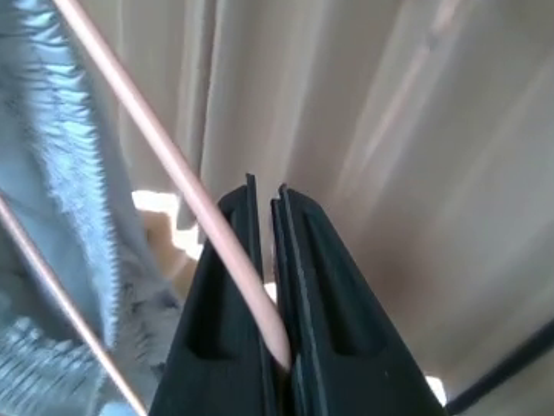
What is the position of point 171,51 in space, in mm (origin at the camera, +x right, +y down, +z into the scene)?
(-180, -266, 837)

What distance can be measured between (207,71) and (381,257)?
0.46 m

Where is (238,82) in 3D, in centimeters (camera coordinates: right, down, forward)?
(-6.3, -20.4, 81.0)

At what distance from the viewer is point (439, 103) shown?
67.2 centimetres

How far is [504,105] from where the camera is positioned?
63.2cm

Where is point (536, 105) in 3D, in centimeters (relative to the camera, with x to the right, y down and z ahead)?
(30.4, -12.1, 61.4)

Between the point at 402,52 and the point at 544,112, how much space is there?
18.0 cm

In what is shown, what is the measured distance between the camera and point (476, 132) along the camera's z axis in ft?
2.22

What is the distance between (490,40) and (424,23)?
7.6 centimetres

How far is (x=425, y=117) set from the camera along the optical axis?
696mm

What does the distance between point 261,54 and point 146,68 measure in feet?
0.90

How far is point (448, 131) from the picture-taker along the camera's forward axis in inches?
27.34

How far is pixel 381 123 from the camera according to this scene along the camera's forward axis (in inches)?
28.98

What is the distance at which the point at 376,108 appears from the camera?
72.0cm

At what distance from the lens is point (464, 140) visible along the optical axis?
2.269 ft

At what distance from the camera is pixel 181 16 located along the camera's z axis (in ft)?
2.53
